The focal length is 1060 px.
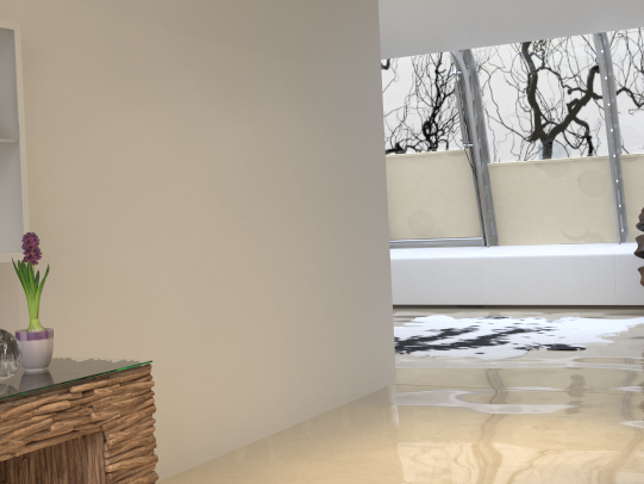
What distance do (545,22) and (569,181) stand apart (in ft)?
9.97

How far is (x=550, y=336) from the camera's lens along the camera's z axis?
9.80m

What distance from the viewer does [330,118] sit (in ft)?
22.3

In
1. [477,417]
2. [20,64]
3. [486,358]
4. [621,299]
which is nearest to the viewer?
[20,64]

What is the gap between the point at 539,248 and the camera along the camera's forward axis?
12.6 m

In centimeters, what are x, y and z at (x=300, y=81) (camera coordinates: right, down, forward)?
(-13, -98, 646)

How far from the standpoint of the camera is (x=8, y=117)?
3.95m

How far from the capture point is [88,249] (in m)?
4.61

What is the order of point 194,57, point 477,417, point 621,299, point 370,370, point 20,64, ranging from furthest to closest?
point 621,299
point 370,370
point 477,417
point 194,57
point 20,64

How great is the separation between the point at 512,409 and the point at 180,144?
8.81 feet

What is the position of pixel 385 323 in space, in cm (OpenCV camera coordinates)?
(44, 57, 750)

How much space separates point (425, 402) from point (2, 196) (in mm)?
3668

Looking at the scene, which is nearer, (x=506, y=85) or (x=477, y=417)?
(x=477, y=417)

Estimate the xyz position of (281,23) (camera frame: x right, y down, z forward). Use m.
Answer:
(-0.24, -1.30, 6.26)

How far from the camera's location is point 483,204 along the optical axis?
1278 centimetres

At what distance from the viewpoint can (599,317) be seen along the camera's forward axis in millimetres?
11301

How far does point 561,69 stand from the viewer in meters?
12.1

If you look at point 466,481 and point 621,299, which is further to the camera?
point 621,299

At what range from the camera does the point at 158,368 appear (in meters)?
5.06

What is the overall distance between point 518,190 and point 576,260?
1.15 meters

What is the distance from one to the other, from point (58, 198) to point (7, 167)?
1.71 ft

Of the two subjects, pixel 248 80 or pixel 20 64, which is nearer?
pixel 20 64

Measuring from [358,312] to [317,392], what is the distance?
2.56 feet
